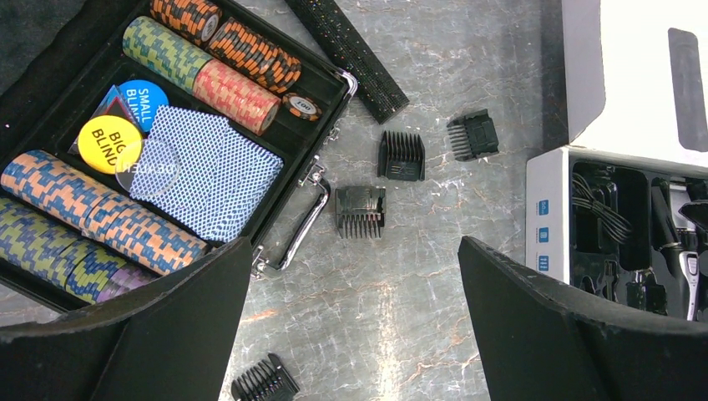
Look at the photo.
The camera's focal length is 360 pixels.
Prompt: Along the approach direction, how far is the black tray at (50, 102) past the fingertips?
Response: ~16.7 centimetres.

Prompt: how much do we shift the wrist sideways to center the fingers on the black tray at (50, 102)
Response: Left 24.8 centimetres.

